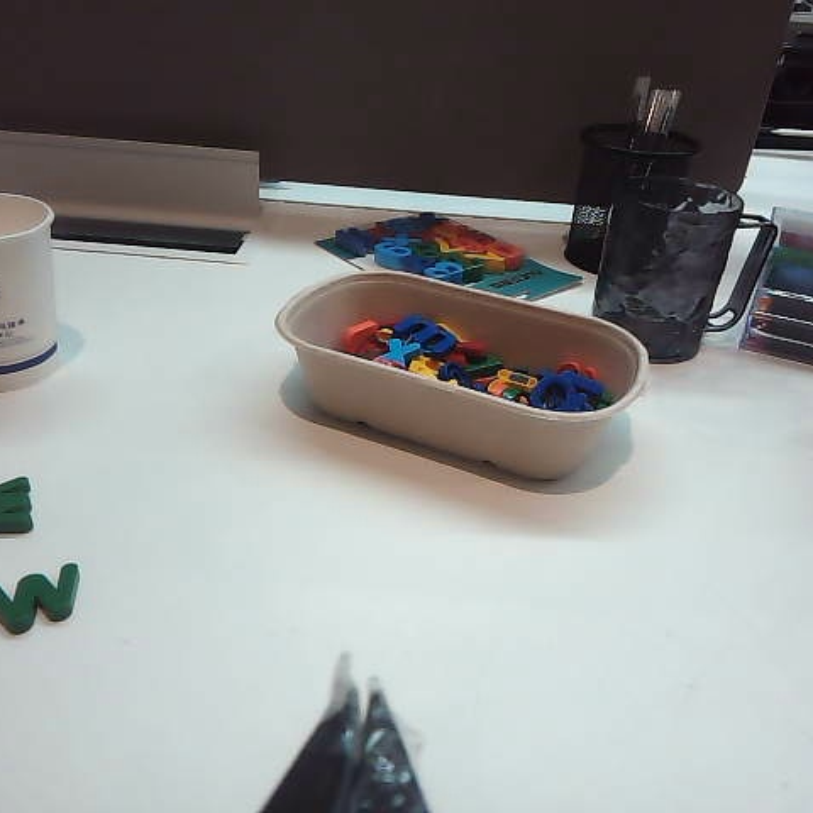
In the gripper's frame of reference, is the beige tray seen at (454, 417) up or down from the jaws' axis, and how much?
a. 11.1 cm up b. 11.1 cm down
b.
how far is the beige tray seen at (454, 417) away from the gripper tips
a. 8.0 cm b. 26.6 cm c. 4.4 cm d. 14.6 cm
b.
